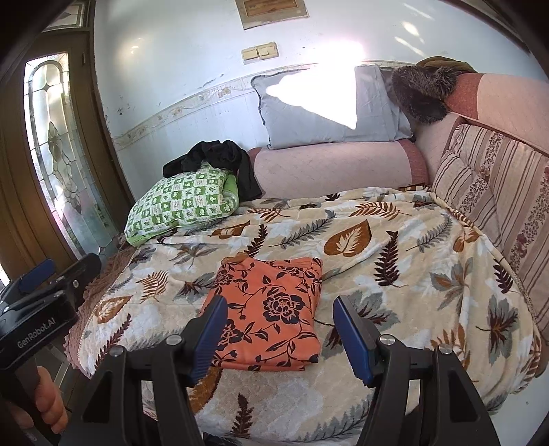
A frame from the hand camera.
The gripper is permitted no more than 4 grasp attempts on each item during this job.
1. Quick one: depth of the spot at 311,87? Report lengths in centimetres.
About 71 cm
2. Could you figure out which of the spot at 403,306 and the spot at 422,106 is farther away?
The spot at 422,106
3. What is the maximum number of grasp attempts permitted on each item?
A maximum of 4 grasp attempts is permitted on each item.
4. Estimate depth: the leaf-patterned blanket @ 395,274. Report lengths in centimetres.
About 42 cm
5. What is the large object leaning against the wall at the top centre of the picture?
It is a grey pillow.
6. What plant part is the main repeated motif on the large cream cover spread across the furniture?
Leaves
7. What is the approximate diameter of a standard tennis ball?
About 6.7 centimetres
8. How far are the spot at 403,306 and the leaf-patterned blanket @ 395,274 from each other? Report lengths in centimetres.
About 9 cm
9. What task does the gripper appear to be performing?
The gripper appears to be reaching towards an orange fabric item in order to pick it up or arrange it.
